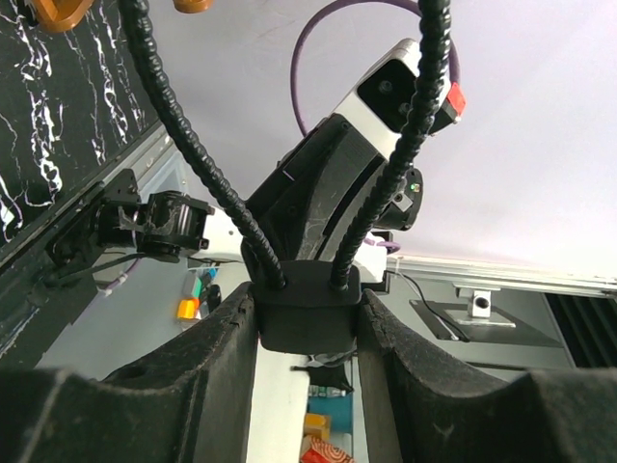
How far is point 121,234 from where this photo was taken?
552mm

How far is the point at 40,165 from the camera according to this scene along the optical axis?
457mm

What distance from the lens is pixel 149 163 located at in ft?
2.296

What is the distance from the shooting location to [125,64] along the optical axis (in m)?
0.610

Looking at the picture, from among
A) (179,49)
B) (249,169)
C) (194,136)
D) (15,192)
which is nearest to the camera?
(194,136)

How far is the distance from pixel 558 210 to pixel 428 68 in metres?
0.833

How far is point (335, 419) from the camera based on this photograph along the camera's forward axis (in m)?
2.511

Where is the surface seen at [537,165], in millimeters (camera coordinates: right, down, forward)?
(406, -117, 729)

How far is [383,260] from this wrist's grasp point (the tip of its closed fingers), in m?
0.440

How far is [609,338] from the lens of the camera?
294.3cm

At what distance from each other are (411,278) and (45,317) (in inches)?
25.17

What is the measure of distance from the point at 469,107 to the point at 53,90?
1.943ft

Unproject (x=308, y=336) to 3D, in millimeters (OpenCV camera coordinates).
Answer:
(0, 34, 134)

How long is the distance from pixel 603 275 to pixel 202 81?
89.3 centimetres

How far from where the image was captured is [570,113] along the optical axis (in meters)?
0.664

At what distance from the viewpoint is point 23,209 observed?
439mm

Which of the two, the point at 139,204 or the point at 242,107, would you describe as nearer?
the point at 139,204

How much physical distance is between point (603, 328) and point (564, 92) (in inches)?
121.23

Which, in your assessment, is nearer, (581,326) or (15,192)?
(15,192)

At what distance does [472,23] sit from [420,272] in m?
0.486

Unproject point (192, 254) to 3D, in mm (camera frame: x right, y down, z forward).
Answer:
(-153, 30, 553)

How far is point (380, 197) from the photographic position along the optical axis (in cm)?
10.8

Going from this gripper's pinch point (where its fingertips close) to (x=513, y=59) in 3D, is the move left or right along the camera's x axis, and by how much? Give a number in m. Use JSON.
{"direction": "right", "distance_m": 0.310}

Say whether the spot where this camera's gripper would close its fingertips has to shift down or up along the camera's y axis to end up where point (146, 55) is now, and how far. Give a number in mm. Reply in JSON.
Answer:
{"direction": "up", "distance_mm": 53}

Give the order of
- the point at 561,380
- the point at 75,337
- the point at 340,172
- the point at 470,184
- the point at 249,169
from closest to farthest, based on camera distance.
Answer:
1. the point at 561,380
2. the point at 340,172
3. the point at 75,337
4. the point at 470,184
5. the point at 249,169

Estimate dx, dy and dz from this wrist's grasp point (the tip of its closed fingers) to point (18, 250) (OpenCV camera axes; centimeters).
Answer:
(-30.3, 0.1, 28.7)

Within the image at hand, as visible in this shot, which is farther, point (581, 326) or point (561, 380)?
point (581, 326)
